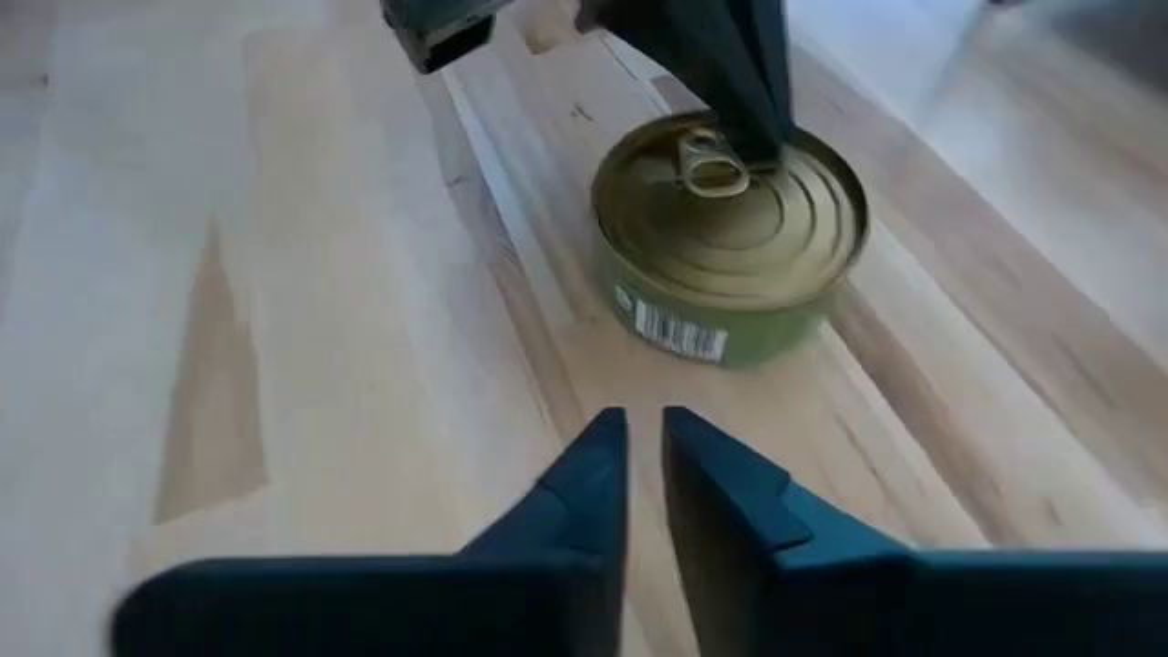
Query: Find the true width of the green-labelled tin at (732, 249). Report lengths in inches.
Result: 3.0
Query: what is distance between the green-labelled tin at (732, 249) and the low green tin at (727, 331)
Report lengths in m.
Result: 0.024
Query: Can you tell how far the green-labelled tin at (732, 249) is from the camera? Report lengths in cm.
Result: 17.4
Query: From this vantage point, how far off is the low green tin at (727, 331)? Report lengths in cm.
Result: 17.3
